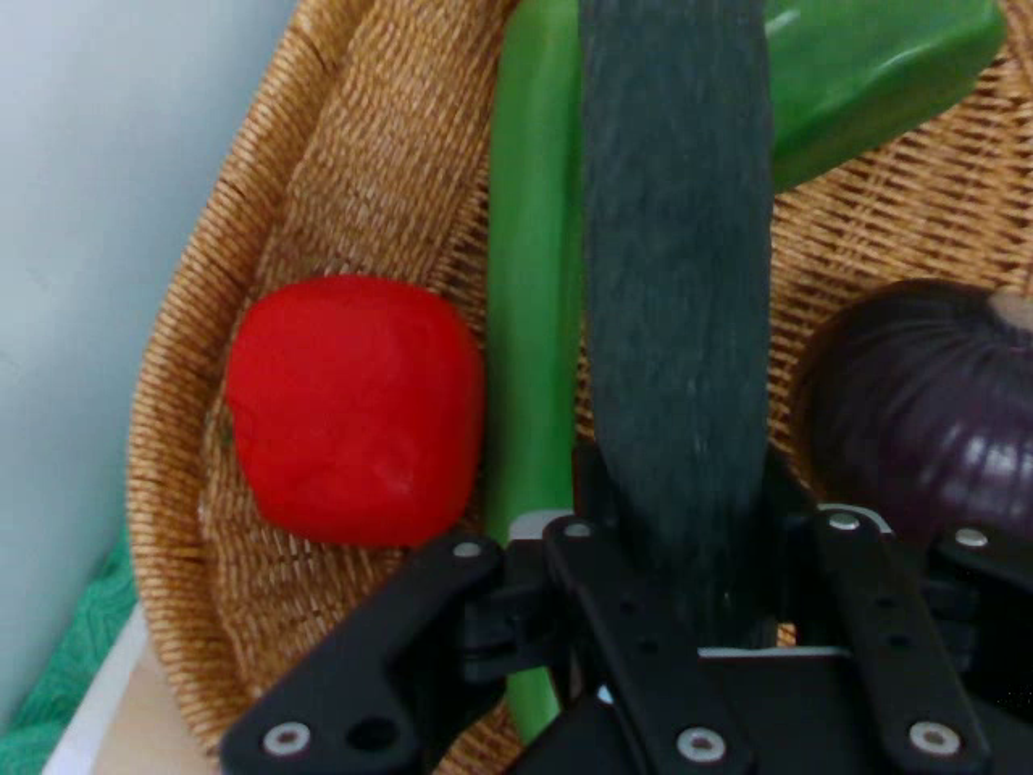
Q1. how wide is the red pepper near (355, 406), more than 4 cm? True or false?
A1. True

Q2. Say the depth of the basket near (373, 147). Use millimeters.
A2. 312 mm

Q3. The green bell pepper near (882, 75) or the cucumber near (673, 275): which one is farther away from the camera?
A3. The green bell pepper

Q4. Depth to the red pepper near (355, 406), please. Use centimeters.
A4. 26.2 cm

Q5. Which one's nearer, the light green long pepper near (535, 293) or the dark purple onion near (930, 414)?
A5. The dark purple onion

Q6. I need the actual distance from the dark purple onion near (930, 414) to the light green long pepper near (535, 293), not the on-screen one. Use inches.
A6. 4.6 in

